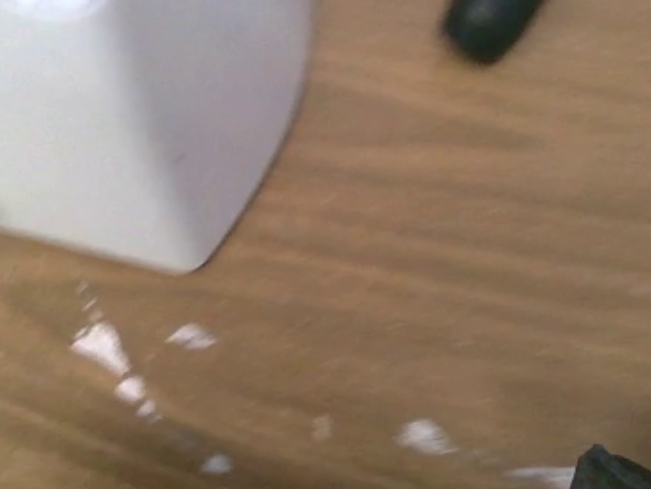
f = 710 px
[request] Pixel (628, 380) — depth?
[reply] Estimated at 5.4 in.
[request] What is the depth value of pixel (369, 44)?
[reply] Around 7.2 in.
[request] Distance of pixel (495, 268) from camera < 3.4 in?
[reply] no
